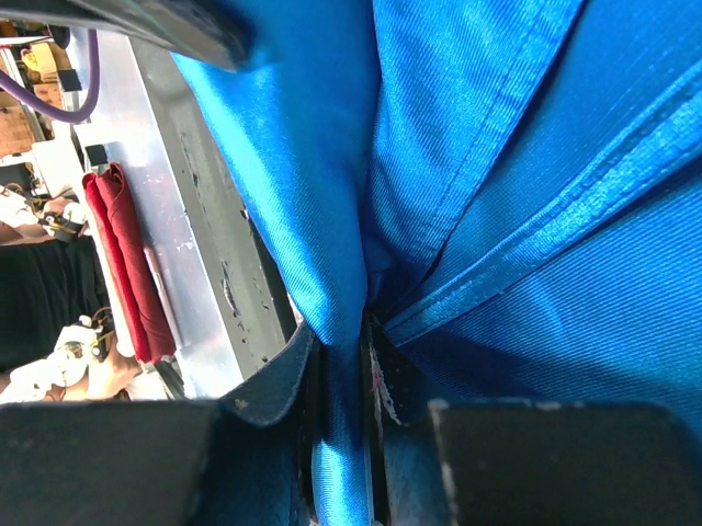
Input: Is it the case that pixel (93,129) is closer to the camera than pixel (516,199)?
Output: no
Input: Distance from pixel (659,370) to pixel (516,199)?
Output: 0.040m
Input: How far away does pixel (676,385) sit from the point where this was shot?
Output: 0.074m
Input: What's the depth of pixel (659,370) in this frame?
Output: 0.075m
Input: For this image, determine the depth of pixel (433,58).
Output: 0.085m
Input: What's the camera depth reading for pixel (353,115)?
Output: 0.104m
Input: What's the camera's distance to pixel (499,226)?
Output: 0.091m
